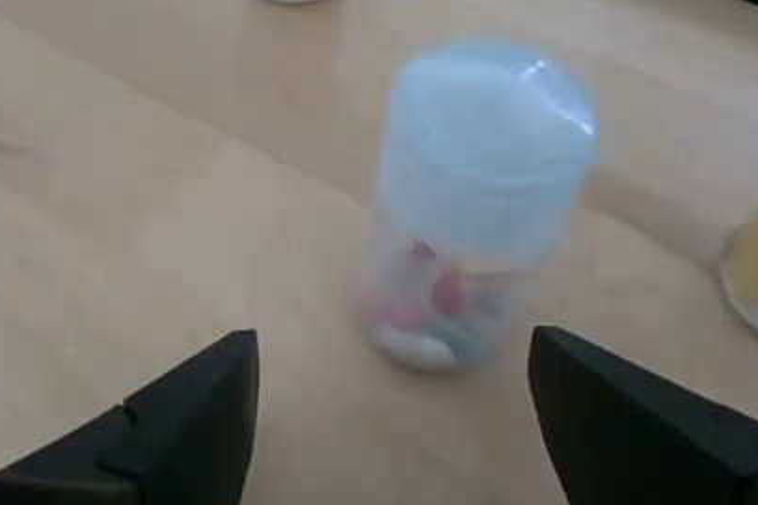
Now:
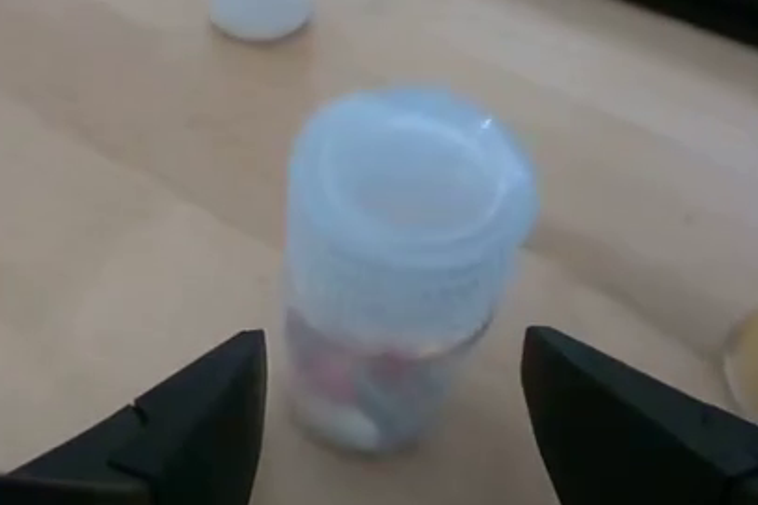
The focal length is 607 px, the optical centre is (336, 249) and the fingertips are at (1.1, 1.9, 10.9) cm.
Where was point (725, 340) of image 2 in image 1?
[719, 250]
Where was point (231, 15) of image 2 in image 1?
out of view
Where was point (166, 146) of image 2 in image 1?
[218, 97]
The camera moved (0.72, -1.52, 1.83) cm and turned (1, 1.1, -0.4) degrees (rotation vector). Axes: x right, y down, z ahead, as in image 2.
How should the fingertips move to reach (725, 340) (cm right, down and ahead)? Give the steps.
Match in image 1: (719, 250)
Lens distortion: small
With the camera's turn undone = (719, 250) rotated by (-1, -1.1, 0.4) degrees = (703, 263)
Parallax in y = 263 - 340 = -77 px
Pixels from centre = 263 - 249 = 14 px
Depth = (focal length × move down - pixels from centre × move ahead) / parallax = (607 × (-1.52) - 14 × 1.83) / (-77) = (-922.64 - 25.62) / (-77) = -948.26 / (-77) = 12.3 cm
Right of the camera = (x - centre x) × depth / focal length = (725 - 336) × 12.3 / 607 = 7.9 cm
Down from the camera = (y - centre y) × depth / focal length = (340 - 249) × 12.3 / 607 = 1.8 cm
Offset = (right, down, depth) - fingertips = (7.9, 1.8, 12.3) - (1.1, 1.9, 10.9) = (6.8, -0.1, 1.4) cm
Between the fingers? no
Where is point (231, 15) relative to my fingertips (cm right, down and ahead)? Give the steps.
Match in image 1: out of view, so can't triangulate
Depth by eye ≈ 17.8 cm
Right of the camera = (x - centre x) × depth / focal length = (231 - 336) × 17.8 / 607 = -3.1 cm
Down from the camera = (y - centre y) × depth / focal length = (15 - 249) × 17.8 / 607 = -6.9 cm
Offset = (right, down, depth) - fingertips = (-3.1, -6.9, 17.8) - (1.1, 1.9, 10.9) = (-4.2, -8.8, 6.9) cm
Between the fingers? no
